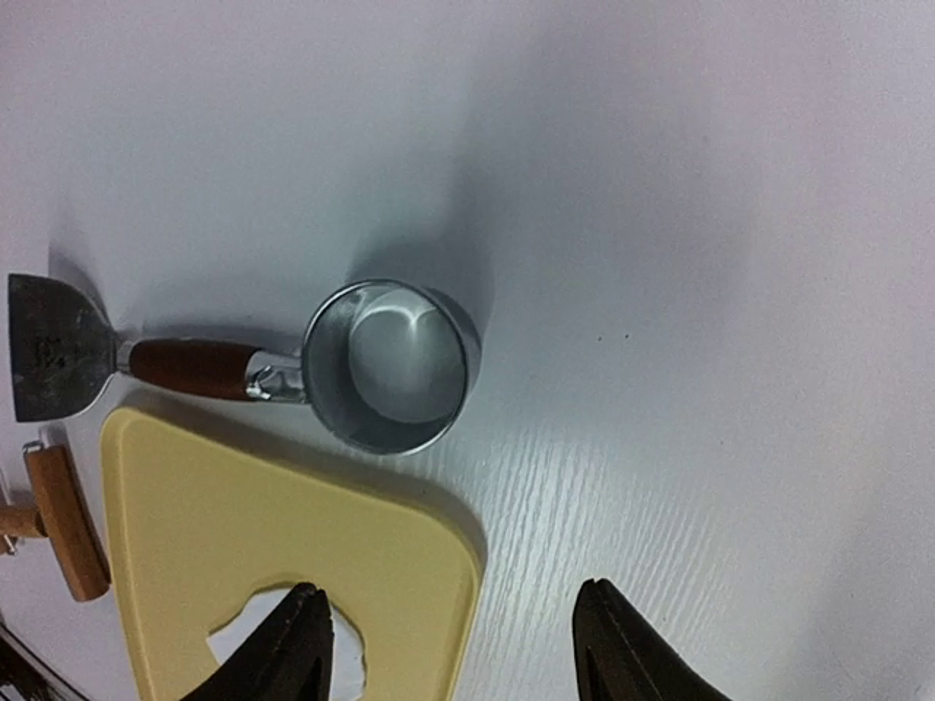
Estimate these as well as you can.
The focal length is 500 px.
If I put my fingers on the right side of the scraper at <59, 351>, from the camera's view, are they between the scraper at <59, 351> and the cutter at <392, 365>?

yes

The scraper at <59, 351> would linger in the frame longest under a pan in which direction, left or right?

left

